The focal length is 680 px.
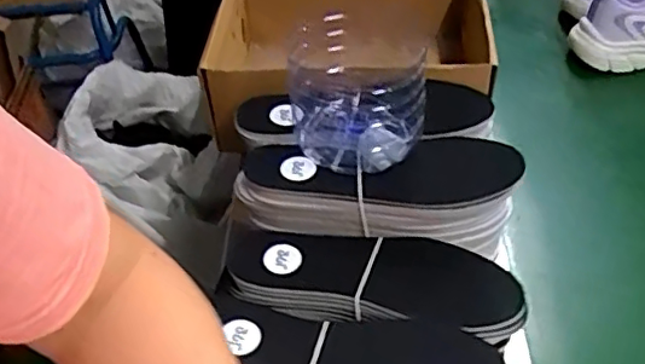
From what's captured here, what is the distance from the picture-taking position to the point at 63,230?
0.947 feet

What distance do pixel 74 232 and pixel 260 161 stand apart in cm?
25.0

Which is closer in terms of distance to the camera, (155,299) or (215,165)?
(155,299)

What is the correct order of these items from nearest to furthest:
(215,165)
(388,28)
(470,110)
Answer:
1. (470,110)
2. (388,28)
3. (215,165)

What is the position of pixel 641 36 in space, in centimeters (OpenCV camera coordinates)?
(35.7, -16.2, 76.2)

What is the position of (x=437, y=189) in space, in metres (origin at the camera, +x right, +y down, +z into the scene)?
(0.087, 0.005, 0.513)

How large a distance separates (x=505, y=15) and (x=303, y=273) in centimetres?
56.0

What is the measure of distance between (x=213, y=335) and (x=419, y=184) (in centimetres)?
23.1

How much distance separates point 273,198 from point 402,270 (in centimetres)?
11.1

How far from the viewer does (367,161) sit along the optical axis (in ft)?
1.709

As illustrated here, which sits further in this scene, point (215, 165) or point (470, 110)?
point (215, 165)

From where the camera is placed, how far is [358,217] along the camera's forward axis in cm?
51.4

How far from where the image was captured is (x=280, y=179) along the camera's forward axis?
1.707ft

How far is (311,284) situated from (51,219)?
24.1cm

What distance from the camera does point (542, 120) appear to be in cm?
81.2

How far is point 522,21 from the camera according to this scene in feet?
2.940

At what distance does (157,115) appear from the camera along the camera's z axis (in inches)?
56.22

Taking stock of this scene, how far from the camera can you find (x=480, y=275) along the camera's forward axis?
0.492m

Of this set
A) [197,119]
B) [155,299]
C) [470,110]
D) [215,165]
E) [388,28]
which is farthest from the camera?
[197,119]

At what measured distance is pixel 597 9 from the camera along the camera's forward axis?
770 millimetres

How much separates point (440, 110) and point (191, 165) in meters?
0.820

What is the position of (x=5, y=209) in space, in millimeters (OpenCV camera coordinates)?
(-120, 10, 257)
